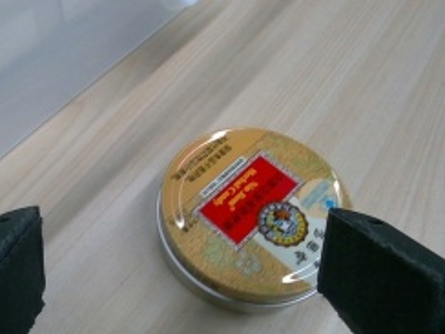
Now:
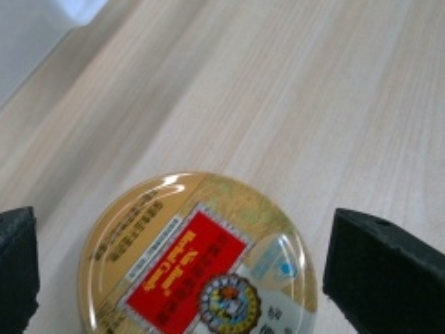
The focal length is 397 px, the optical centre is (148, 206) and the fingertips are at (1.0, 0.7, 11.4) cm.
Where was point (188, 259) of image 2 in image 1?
[250, 187]
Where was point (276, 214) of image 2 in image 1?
[322, 165]
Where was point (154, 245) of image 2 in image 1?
[223, 174]
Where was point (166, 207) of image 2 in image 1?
[234, 149]
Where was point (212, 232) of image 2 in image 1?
[270, 171]
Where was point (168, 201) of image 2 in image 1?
[236, 146]
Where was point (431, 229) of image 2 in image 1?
out of view
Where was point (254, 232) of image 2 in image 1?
[304, 175]
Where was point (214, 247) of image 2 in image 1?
[271, 181]
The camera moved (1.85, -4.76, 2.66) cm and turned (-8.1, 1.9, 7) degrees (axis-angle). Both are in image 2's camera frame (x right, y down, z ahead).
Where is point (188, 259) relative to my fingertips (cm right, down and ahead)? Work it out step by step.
Same point in image 1: (250, 187)
Lens distortion: small
With the camera's turn undone = (250, 187) rotated by (8.1, -1.9, -7) degrees = (231, 119)
Parallax in y = 119 - 259 = -140 px
Pixels from centre = 119 - 206 = -87 px
Depth = (focal length × move down - pixels from centre × move ahead) / parallax = (397 × (-4.76) - (-87) × 2.66) / (-140) = (-1889.72 - (-231.42)) / (-140) = -1658.3 / (-140) = 11.8 cm
Right of the camera = (x - centre x) × depth / focal length = (188 - 148) × 11.8 / 397 = 1.2 cm
Down from the camera = (y - centre y) × depth / focal length = (259 - 206) × 11.8 / 397 = 1.6 cm
Offset = (right, down, depth) - fingertips = (1.2, 1.6, 11.8) - (1.0, 0.7, 11.4) = (0.2, 0.9, 0.4) cm
Is that point where the fingertips would close? yes
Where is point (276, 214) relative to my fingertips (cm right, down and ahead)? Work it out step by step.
Same point in image 1: (322, 165)
Lens distortion: small
With the camera's turn undone = (322, 165) rotated by (8.1, -1.9, -7) degrees = (301, 87)
Parallax in y = 87 - 214 = -127 px
Pixels from centre = 87 - 206 = -119 px
Depth = (focal length × move down - pixels from centre × move ahead) / parallax = (397 × (-4.76) - (-119) × 2.66) / (-127) = (-1889.72 - (-316.54)) / (-127) = -1573.18 / (-127) = 12.4 cm
Right of the camera = (x - centre x) × depth / focal length = (276 - 148) × 12.4 / 397 = 4.0 cm
Down from the camera = (y - centre y) × depth / focal length = (214 - 206) × 12.4 / 397 = 0.2 cm
Offset = (right, down, depth) - fingertips = (4.0, 0.2, 12.4) - (1.0, 0.7, 11.4) = (3.0, -0.5, 1.0) cm
Is that point where the fingertips would close? maybe
